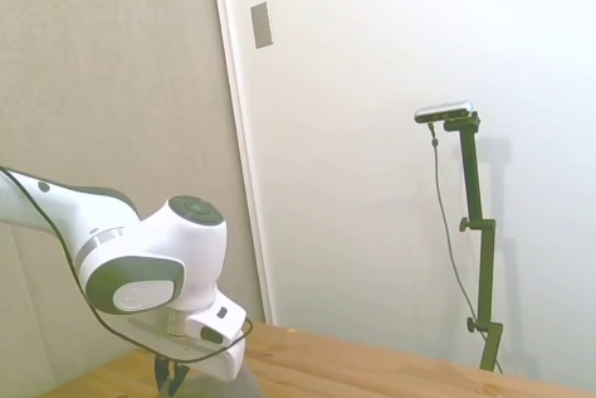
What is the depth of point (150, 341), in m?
0.713
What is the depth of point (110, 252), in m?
0.545
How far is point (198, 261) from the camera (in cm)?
59.6
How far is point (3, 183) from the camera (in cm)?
52.4
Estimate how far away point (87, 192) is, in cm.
62.1
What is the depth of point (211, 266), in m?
0.612
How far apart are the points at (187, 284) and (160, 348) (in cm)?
15.6
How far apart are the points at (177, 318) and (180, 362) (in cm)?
11.6
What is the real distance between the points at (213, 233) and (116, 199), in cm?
14.3
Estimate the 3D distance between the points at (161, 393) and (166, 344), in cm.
11.5
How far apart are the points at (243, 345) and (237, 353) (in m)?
0.026
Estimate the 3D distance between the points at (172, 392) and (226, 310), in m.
0.186
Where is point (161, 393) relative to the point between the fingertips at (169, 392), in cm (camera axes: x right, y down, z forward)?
-0.9, -0.1, -1.2
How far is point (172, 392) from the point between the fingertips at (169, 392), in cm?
2.4
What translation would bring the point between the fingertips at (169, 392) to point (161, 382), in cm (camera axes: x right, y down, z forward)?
-0.6, -2.3, -2.6
